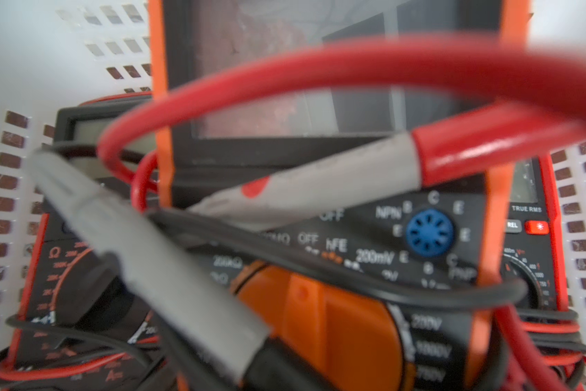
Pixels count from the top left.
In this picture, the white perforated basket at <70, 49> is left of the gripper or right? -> Left.
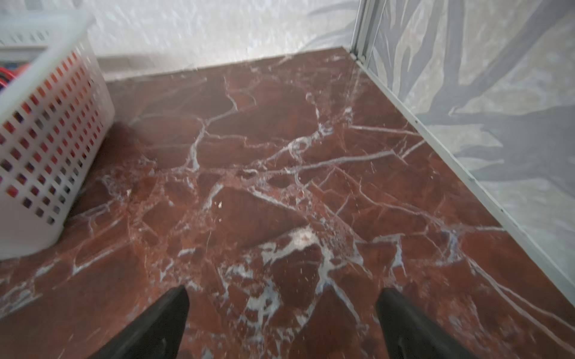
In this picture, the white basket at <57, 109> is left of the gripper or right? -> Left.
